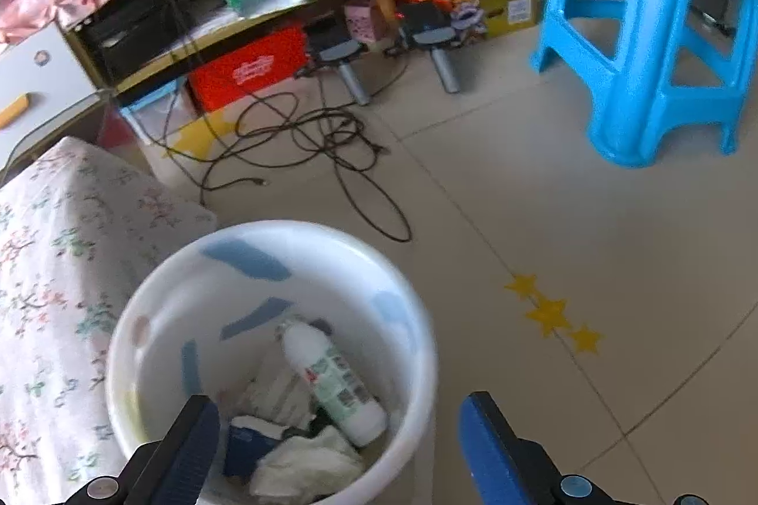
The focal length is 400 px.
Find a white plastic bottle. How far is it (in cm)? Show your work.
Location: (333, 386)
Edge pixels: (286, 320), (375, 439)
Size in pixels = √((375 - 286)² + (439 - 320)²) = 149 px
Real size ≈ 12.0 cm
Depth = focal length × real size / size in pixels = 400 × 12.0 / 149 = 32.2 cm
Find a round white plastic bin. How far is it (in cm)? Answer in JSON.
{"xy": [128, 356], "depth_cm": 22.3}
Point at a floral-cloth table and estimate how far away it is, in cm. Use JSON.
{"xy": [6, 297], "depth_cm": 28.0}
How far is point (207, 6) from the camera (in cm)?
68.6
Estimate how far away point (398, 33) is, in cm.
78.2
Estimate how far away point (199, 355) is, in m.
0.292
